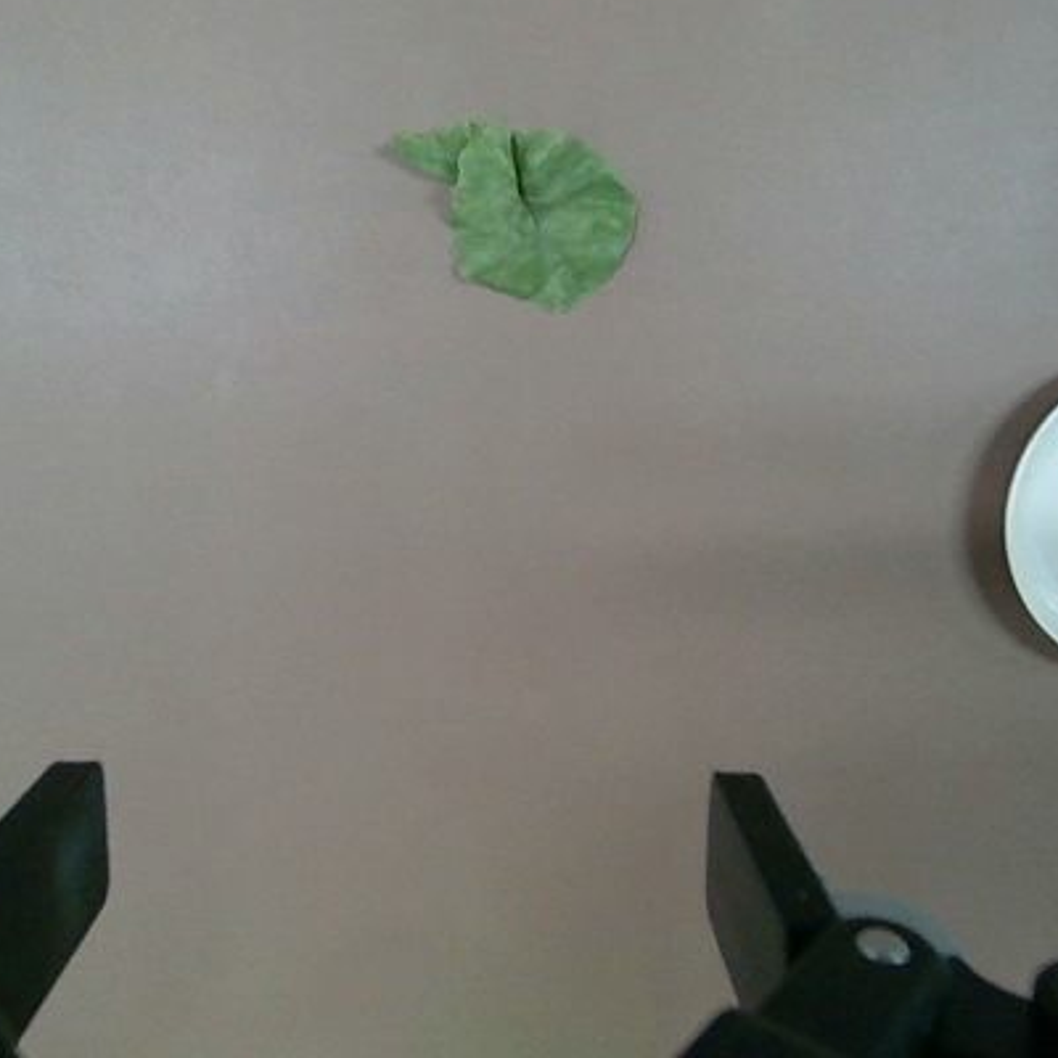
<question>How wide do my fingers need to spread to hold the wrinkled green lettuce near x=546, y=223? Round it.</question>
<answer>0.10 m</answer>
